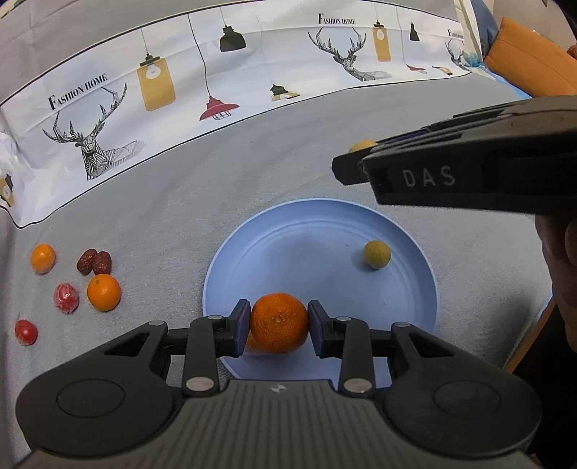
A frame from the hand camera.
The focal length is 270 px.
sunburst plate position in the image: not visible
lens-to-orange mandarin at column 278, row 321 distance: 14 cm
